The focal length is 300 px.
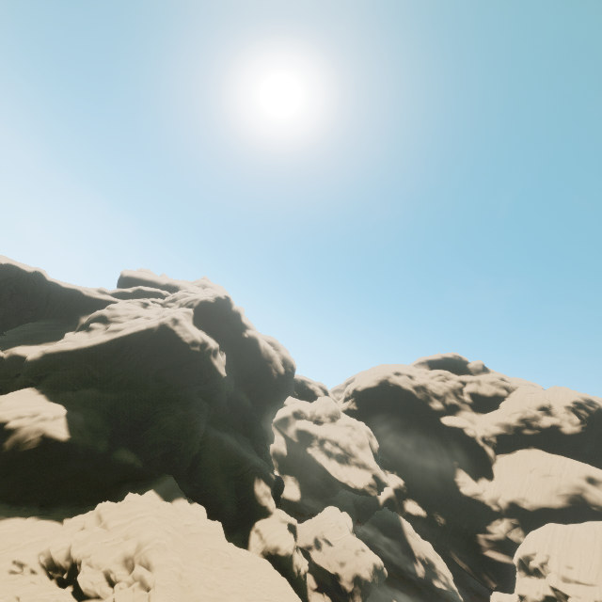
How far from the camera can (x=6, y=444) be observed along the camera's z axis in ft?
88.8

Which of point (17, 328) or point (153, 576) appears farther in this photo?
point (17, 328)

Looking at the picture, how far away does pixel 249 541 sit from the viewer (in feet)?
129

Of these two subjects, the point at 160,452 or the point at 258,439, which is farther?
the point at 258,439

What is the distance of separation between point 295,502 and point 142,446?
50905mm

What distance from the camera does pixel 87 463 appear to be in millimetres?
31797

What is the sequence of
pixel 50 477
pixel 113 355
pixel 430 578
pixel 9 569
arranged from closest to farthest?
1. pixel 9 569
2. pixel 50 477
3. pixel 113 355
4. pixel 430 578

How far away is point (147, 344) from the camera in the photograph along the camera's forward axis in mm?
44500

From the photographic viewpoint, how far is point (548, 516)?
259 feet

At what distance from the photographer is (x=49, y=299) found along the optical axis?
51.7 m

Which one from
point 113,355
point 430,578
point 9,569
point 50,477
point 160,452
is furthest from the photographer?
point 430,578

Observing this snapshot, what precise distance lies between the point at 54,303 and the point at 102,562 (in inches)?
1777

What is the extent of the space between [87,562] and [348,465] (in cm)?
6777

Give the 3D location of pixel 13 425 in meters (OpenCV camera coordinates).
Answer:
(-27.01, 11.72, 28.30)

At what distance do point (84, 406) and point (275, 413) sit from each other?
41.4 metres

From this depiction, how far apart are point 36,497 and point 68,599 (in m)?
13.8

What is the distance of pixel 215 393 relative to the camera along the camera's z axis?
168ft

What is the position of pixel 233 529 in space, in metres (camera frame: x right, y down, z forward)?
(-9.13, 30.98, 40.88)

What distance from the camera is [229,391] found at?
55.9 meters

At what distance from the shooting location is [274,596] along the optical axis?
1137 inches

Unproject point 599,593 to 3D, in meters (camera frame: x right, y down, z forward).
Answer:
(36.06, 35.26, 36.34)

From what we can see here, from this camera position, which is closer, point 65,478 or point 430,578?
point 65,478

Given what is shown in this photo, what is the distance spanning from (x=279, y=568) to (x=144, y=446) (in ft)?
74.0
